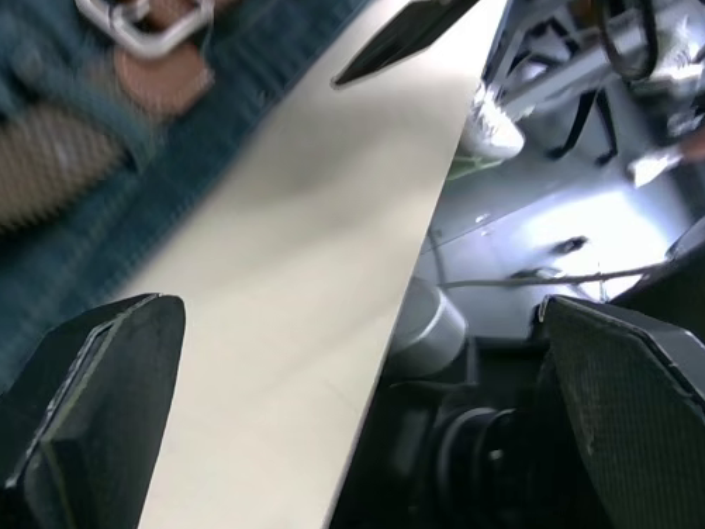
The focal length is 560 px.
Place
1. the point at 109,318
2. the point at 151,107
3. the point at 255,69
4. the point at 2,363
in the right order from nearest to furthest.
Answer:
the point at 109,318, the point at 2,363, the point at 151,107, the point at 255,69

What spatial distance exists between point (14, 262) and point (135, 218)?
1.79 inches

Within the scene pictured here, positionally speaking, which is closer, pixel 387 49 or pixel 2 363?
pixel 2 363

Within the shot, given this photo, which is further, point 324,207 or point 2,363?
point 324,207

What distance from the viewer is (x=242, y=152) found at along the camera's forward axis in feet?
0.829

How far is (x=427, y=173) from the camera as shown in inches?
12.87

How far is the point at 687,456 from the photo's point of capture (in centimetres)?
6.5

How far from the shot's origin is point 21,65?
0.173 m

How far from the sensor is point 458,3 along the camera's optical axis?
0.224 m

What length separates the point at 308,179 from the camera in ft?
0.895

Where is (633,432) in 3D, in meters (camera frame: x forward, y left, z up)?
(0.075, -0.038, -0.023)

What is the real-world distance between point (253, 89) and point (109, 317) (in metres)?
0.195

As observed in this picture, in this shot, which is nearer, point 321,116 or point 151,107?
point 151,107

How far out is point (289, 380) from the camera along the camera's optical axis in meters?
0.226

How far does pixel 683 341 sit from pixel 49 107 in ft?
0.599

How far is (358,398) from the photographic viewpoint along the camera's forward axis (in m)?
0.244

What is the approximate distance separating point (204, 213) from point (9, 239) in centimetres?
8.4

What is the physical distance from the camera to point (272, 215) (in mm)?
252

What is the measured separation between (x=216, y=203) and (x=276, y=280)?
4.2cm

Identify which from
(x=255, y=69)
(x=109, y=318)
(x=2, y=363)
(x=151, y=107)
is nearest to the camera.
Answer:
(x=109, y=318)

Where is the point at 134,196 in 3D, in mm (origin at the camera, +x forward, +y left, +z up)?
(192, 77, 24)

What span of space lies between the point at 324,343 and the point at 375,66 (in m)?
0.117

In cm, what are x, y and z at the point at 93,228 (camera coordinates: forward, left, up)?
(17.6, 8.4, 1.2)
